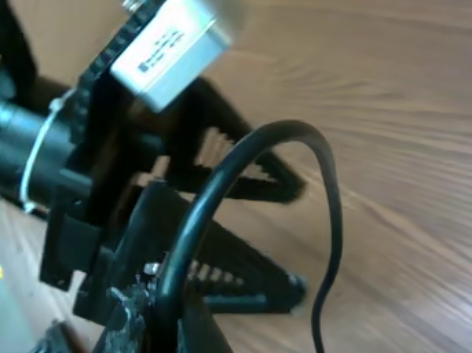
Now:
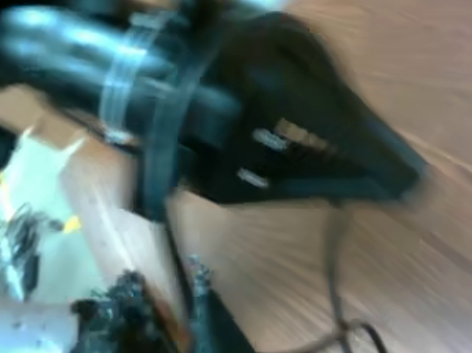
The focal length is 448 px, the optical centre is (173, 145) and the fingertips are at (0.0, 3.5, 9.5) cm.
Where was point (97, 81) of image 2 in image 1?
[13, 161]
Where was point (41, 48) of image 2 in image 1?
out of view
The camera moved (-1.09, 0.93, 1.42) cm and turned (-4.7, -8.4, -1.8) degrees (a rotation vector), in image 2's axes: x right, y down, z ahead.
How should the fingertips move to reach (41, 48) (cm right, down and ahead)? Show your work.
Same point in image 1: out of view, so can't triangulate
Estimated depth ≈ 18.4 cm
Right of the camera = (x − centre x) × depth / focal length = (41 − 173) × 18.4 / 448 = -5.4 cm
Down from the camera = (y − centre y) × depth / focal length = (48 − 145) × 18.4 / 448 = -4.0 cm
From the fingertips = (right, down, depth) − fingertips = (-5.4, -4.0, 18.4) − (0.0, 3.5, 9.5) = (-5.4, -7.5, 8.9) cm
Between the fingers? no
